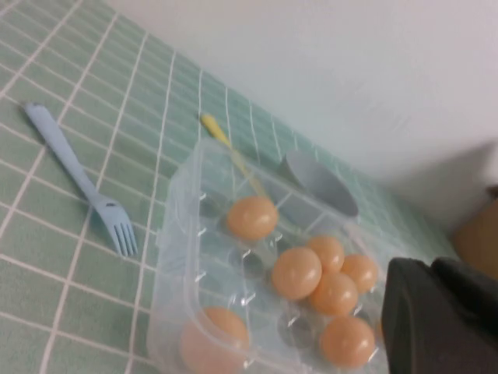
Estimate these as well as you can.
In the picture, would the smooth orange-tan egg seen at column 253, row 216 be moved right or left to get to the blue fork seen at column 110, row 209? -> left
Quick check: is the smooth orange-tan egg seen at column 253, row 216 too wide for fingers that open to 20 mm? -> yes
